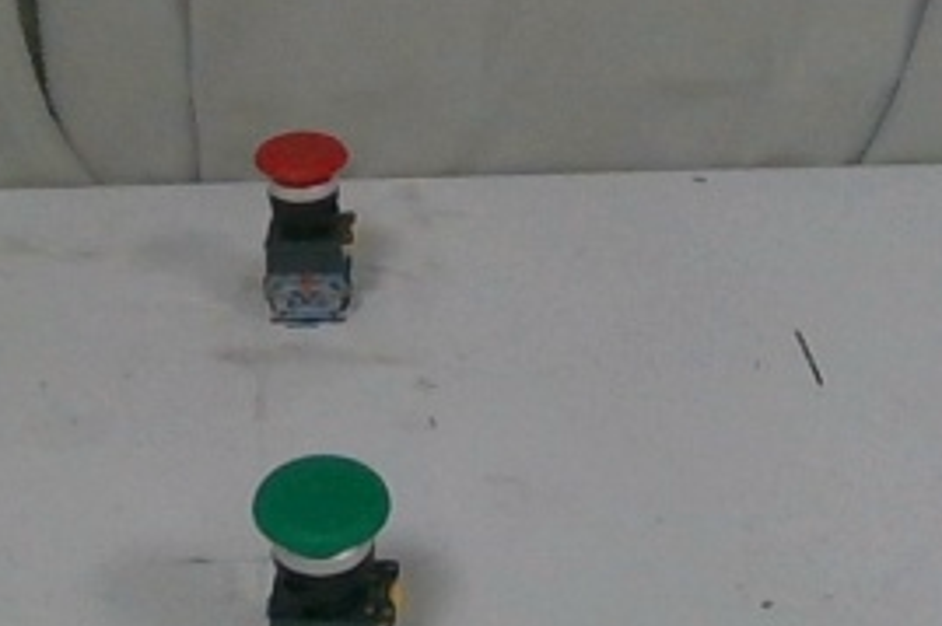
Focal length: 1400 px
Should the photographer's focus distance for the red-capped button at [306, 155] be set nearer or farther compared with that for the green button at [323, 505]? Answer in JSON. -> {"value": "farther"}
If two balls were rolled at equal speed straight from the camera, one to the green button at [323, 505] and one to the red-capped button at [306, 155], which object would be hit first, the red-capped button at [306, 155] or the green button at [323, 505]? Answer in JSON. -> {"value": "the green button"}
